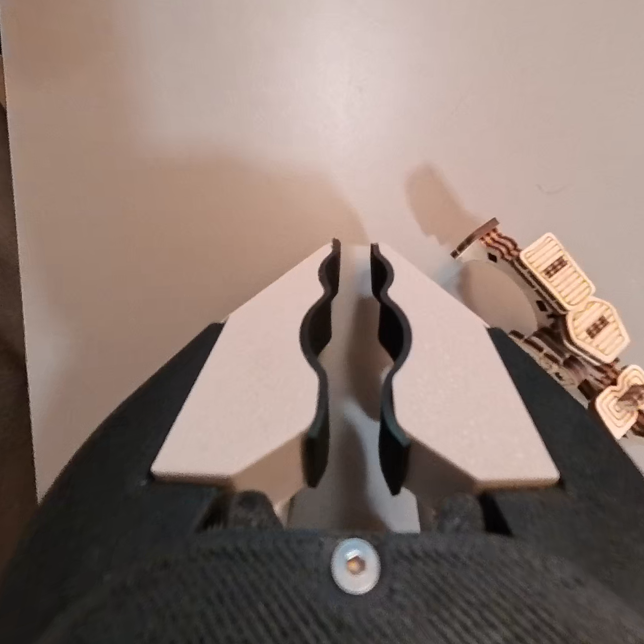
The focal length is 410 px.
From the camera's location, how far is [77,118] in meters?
0.158

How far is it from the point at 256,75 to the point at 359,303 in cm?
10.8

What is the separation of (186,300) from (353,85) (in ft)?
0.380

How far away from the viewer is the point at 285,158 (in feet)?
0.532

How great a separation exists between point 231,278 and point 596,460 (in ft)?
0.400

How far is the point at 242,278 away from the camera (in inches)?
5.99

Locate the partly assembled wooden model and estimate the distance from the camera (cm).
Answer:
(573, 328), 11.7 cm

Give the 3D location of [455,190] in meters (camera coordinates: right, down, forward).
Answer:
(0.057, -0.056, 0.166)

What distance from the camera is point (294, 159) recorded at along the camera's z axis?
0.162m

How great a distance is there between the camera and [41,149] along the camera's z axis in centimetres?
15.4

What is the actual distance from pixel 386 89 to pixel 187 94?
84 mm

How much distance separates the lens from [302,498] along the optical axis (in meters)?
0.140

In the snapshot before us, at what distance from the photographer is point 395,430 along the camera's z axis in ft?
0.239

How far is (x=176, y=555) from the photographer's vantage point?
0.056m

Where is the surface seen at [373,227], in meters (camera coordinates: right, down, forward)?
(0.021, -0.039, 0.160)
